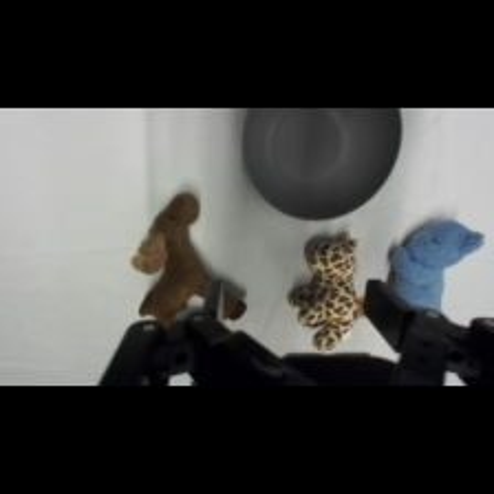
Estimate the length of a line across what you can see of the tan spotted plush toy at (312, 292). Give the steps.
Physical span ≈ 9.7 cm
Opposite edges: (287, 295), (353, 289)
Span in the image = √((353 − 287)² + (295 − 289)²) = 66 px
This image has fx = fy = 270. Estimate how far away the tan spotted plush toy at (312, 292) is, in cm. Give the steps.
Distance from the camera = focal length × physical span ÷ span in the image = 270 × 9.7 ÷ 66 = 39.7 cm
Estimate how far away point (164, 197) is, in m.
0.375
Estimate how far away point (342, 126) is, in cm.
34.4
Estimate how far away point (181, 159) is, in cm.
36.1
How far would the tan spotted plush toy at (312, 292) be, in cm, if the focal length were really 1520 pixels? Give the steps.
Distance from the camera = focal length × physical span ÷ span in the image = 1520 × 9.7 ÷ 66 = 223.4 cm
